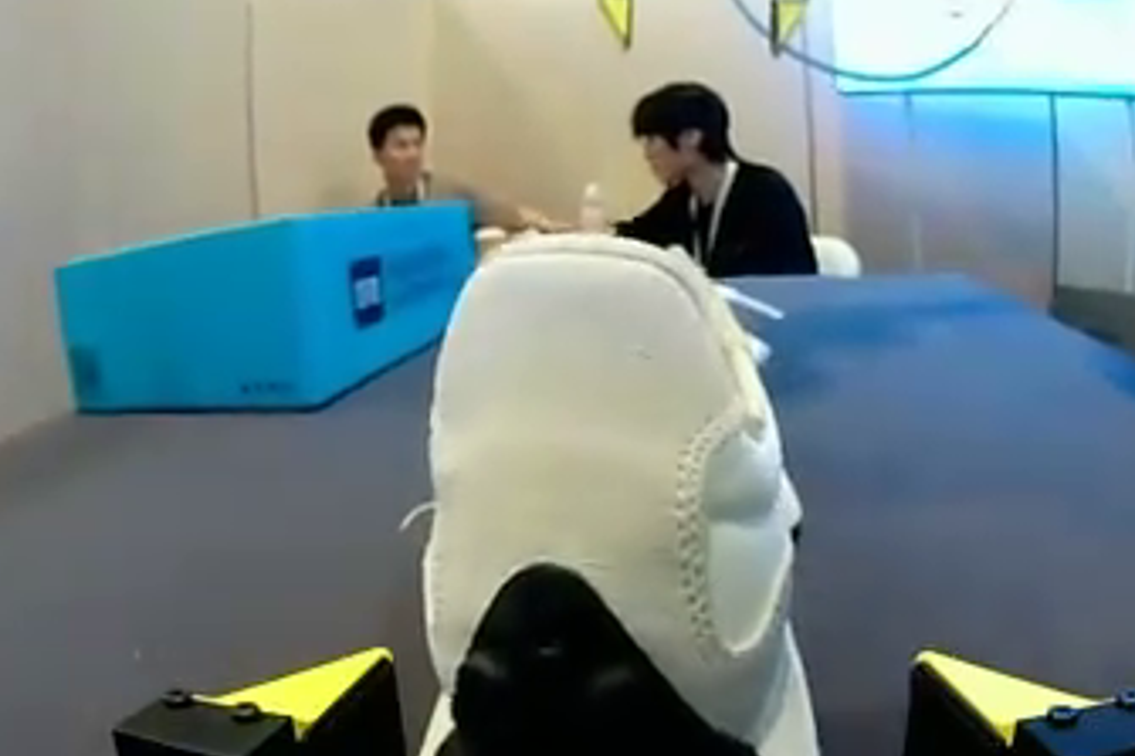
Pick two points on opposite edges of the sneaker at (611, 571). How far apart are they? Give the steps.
Actual span ≈ 6.1 cm
Edges: (425, 563), (787, 580)
Span in pixels = √((787 - 425)² + (580 - 563)²) = 362 px
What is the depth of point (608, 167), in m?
2.474
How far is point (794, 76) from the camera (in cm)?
217.6
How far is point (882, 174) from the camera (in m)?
2.147
